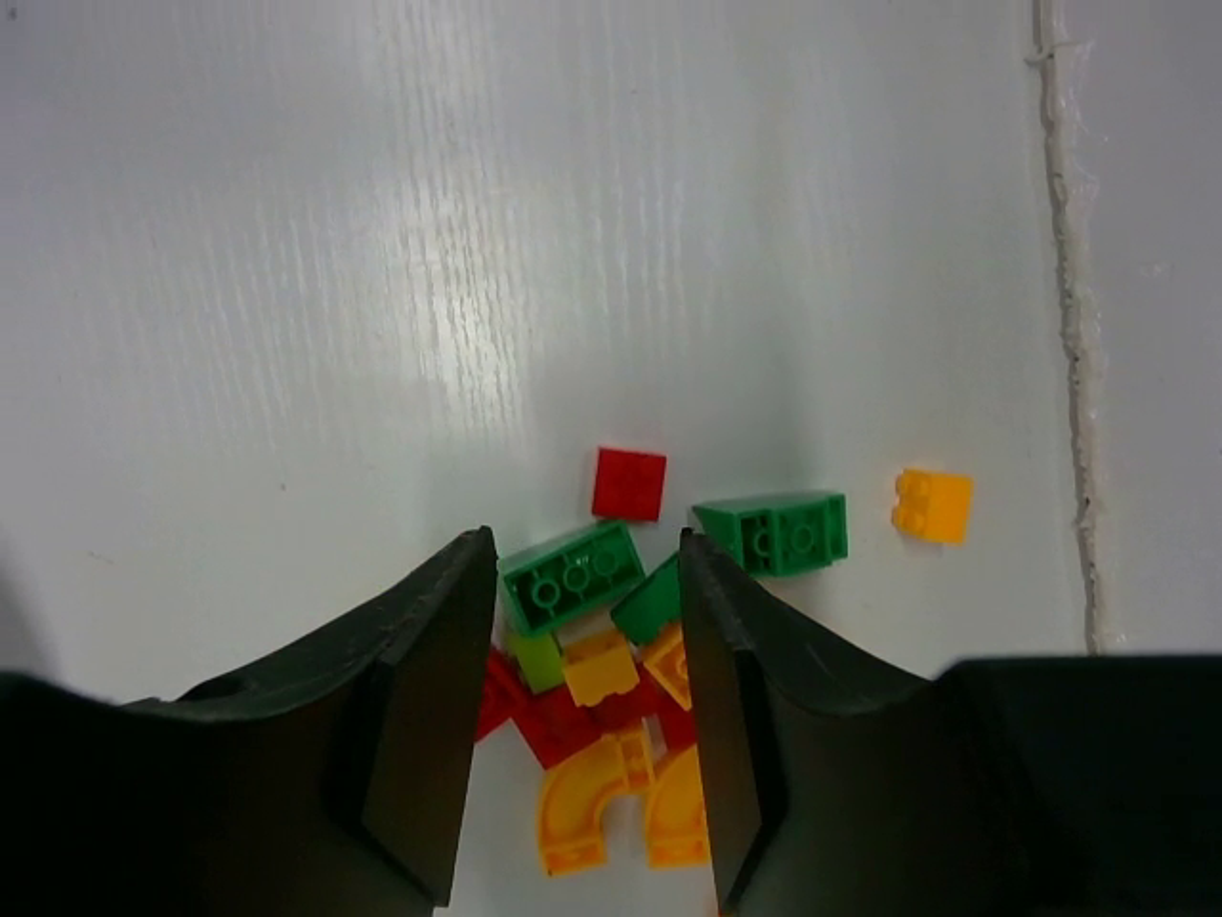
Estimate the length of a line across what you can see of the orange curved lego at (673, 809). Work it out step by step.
Actual size ≈ 2.9 cm
Edges: (668, 756), (680, 866)
Size in the image = sqrt((680 - 668)^2 + (866 - 756)^2) = 111 px
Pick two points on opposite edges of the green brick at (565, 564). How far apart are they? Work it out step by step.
Actual size ≈ 1.8 cm
Edges: (555, 539), (585, 611)
Size in the image = sqrt((585 - 555)^2 + (611 - 539)^2) = 78 px
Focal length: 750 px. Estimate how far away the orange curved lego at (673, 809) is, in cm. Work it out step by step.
Distance from the camera = focal length * actual size / size in the image = 750 * 2.9 / 111 = 19.6 cm
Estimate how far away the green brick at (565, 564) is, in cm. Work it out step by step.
Distance from the camera = focal length * actual size / size in the image = 750 * 1.8 / 78 = 17.3 cm
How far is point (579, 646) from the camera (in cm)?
17.9
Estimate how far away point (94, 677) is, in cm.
17.7
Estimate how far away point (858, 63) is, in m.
0.176
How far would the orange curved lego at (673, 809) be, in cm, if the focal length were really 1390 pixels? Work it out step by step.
Distance from the camera = focal length * actual size / size in the image = 1390 * 2.9 / 111 = 36.3 cm
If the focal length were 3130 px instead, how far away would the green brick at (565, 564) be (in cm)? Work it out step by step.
Distance from the camera = focal length * actual size / size in the image = 3130 * 1.8 / 78 = 72.2 cm
